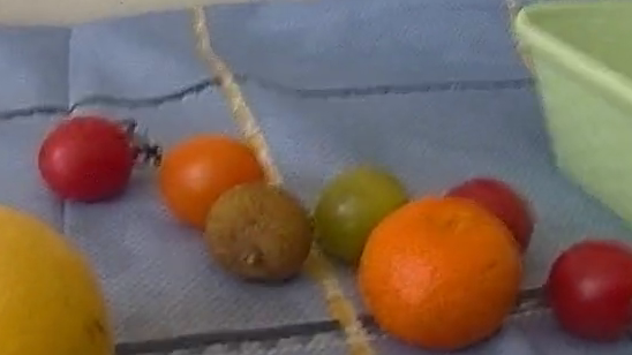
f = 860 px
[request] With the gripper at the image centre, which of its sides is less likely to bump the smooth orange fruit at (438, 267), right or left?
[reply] Left
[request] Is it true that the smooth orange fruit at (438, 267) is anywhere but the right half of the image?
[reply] No
